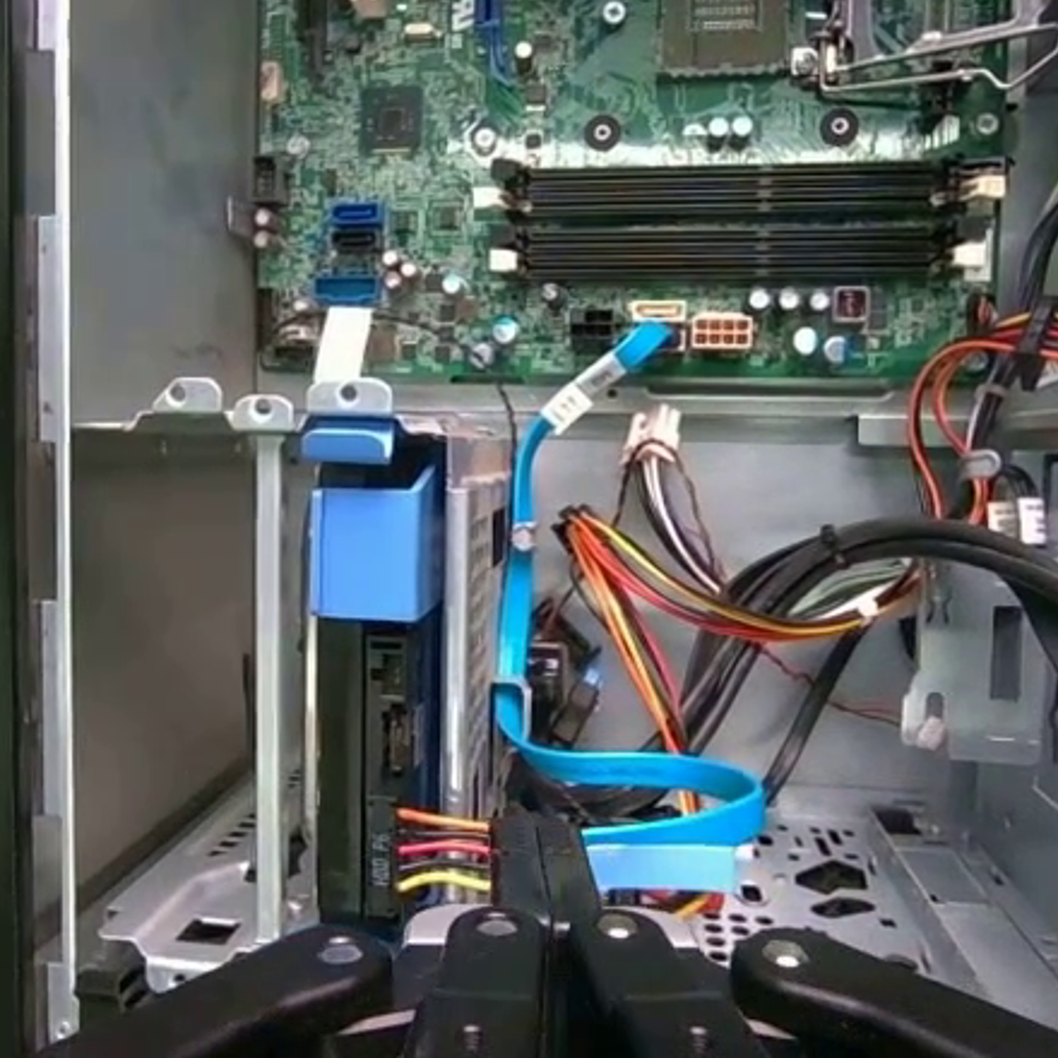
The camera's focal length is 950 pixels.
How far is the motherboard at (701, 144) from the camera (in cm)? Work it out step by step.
Physical span ≈ 24.2 cm
Endpoints: (260, 144), (1003, 144)
Span in the image = 1003 − 260 = 743 px
Depth = focal length × physical span / span in the image = 950 × 24.2 / 743 = 30.9 cm
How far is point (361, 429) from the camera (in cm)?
18.8
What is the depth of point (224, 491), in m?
0.32
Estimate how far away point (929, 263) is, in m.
0.29
